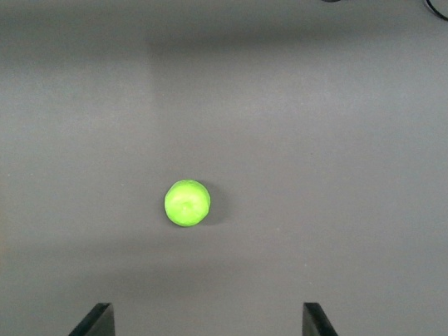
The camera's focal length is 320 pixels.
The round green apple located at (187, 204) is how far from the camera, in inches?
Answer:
Looks like 20.2 inches.
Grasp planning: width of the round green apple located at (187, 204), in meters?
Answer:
roughly 0.078 meters
